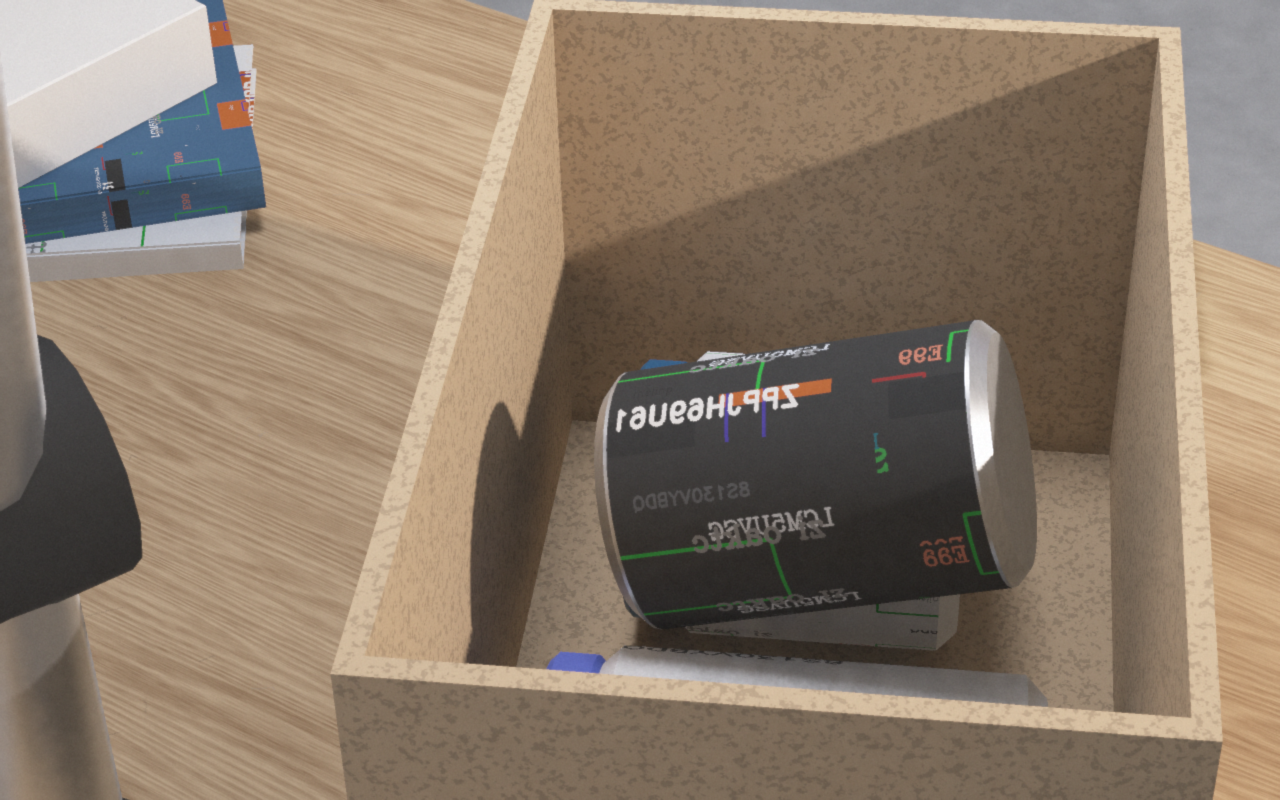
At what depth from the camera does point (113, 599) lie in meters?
0.87

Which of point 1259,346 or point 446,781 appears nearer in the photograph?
point 446,781

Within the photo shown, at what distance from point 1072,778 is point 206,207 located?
521 millimetres

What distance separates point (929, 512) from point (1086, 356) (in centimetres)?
20.8

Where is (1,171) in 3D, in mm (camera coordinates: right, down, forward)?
(-133, -48, 551)

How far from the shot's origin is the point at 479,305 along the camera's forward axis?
2.397 feet

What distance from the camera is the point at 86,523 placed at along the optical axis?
0.63 metres

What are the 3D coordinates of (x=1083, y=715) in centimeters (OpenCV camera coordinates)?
(9.8, 7.0, 58.9)

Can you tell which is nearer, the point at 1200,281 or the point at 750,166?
the point at 750,166

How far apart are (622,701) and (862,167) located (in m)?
0.30

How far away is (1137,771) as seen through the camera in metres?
0.59

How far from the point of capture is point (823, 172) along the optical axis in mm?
854

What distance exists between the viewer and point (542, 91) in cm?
81.8

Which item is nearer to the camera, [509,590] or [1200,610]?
[1200,610]

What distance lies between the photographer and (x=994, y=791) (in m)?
0.60

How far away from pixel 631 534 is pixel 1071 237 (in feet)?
0.71

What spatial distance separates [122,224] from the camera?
3.317ft

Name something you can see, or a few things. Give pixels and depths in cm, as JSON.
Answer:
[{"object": "can", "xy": [817, 477], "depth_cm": 70.4}]
